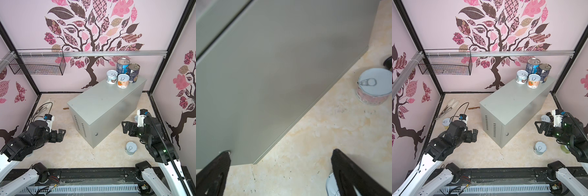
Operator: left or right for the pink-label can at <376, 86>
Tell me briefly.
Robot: Right.
